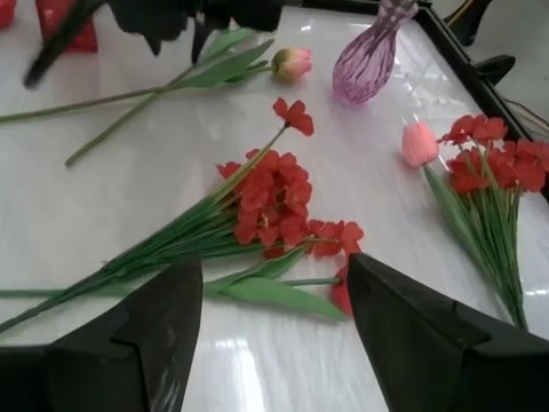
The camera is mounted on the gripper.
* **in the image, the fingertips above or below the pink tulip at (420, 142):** Below
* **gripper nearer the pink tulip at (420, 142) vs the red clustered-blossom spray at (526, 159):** The pink tulip
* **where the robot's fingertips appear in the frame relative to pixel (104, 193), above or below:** Below
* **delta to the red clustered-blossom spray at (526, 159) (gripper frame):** Right 28.9 cm, then down 3.2 cm, then forward 28.2 cm
